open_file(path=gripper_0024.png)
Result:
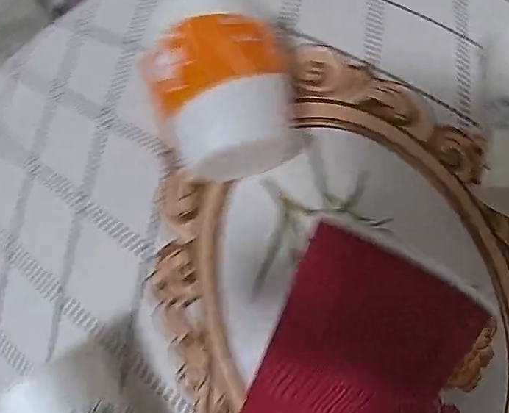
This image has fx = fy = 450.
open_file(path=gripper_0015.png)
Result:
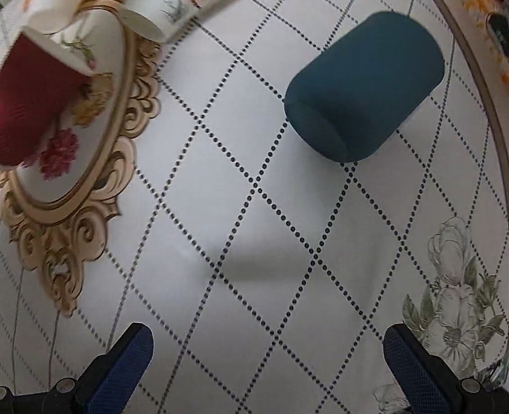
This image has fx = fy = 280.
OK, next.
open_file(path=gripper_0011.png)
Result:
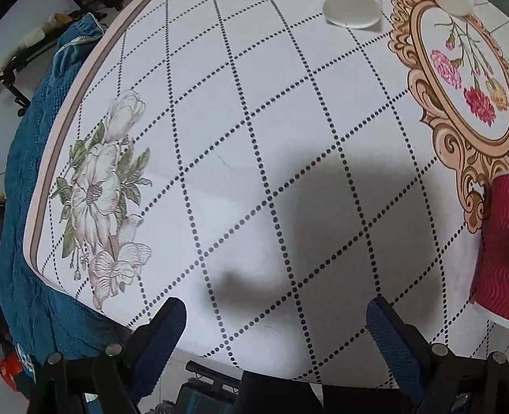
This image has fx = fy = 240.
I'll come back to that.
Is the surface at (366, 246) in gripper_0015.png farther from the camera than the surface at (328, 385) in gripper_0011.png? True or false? True
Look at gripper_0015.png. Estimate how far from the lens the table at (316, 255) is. 9.5 inches
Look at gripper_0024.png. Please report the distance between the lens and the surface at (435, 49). 10.2 inches
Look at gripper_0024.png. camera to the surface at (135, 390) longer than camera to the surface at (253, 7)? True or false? False
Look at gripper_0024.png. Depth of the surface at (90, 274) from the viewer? 10.6 inches
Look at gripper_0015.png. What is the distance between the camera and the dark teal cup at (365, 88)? 6.7 inches
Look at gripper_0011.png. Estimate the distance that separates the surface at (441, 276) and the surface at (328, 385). 4.8 inches
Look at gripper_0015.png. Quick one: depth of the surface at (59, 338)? 9.4 inches
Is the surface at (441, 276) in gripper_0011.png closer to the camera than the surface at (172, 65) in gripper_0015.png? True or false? True
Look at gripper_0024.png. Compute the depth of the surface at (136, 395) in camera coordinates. 9.3 inches
